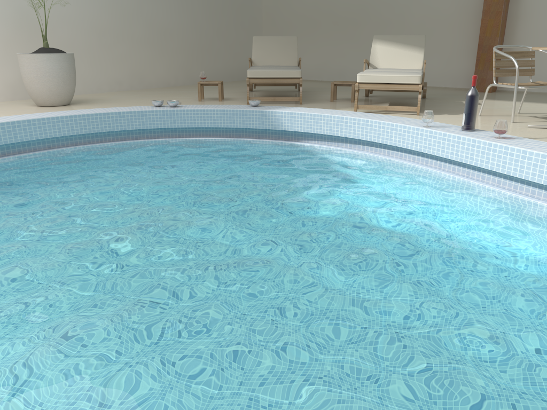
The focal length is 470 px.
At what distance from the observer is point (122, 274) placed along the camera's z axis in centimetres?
221

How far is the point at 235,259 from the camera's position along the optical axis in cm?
236

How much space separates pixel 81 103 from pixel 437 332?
5889mm

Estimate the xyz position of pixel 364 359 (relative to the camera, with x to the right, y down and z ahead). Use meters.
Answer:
(0.31, 0.53, 1.61)

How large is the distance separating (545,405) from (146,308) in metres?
1.43

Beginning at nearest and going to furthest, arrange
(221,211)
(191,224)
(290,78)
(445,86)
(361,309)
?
(361,309), (191,224), (221,211), (290,78), (445,86)

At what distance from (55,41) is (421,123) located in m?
5.53

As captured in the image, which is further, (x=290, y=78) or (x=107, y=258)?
(x=290, y=78)

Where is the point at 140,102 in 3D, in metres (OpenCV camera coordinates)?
(-1.80, -1.38, 6.40)

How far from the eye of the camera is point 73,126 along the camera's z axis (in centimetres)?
483

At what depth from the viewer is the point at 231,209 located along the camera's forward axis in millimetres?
3078

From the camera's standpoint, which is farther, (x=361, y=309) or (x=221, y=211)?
(x=221, y=211)

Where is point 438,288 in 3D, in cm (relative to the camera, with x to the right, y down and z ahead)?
(72, 37, 208)

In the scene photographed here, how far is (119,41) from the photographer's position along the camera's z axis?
25.4 feet

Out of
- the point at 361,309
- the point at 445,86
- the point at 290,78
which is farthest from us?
the point at 445,86

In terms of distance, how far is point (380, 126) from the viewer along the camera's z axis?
439cm

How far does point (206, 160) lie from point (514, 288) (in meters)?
2.93

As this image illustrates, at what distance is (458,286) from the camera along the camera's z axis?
2091 millimetres

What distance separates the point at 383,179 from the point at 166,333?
2.44 metres

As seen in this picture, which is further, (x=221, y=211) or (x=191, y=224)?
(x=221, y=211)

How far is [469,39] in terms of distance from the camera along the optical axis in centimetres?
783

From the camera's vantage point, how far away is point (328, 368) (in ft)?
5.15

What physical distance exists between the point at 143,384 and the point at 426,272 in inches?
53.7
